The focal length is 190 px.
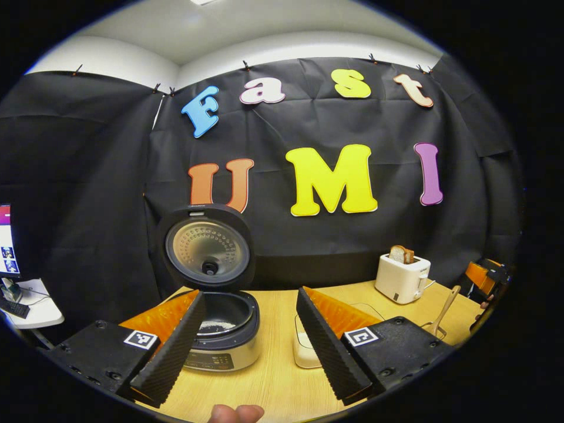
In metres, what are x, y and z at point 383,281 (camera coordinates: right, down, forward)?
(0.372, 0.276, 0.552)

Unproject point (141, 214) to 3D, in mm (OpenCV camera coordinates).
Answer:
(-659, 16, 702)

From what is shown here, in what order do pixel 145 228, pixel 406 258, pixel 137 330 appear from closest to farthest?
pixel 137 330, pixel 406 258, pixel 145 228

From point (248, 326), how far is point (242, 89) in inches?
40.87

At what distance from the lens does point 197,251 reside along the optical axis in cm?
36.4

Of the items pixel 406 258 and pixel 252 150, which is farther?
pixel 252 150

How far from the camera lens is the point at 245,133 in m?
0.725

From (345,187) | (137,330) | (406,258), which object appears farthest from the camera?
(345,187)

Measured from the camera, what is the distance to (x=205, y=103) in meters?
0.760

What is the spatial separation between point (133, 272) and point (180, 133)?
2.694ft

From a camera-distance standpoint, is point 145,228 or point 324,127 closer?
point 324,127

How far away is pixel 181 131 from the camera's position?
0.783 meters

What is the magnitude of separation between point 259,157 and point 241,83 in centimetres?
52.7

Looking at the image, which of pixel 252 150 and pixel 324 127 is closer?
pixel 324 127

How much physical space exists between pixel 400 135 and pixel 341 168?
0.320 meters

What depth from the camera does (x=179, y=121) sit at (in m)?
0.791

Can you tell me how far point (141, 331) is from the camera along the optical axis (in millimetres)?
55

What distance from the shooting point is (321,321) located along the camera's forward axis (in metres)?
0.091

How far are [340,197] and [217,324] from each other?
0.589 metres

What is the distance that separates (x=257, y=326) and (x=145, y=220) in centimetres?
78.6

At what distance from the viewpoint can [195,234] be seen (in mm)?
346

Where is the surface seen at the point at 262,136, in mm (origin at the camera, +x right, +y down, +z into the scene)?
(-72, -352, 706)

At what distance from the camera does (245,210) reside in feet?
2.287
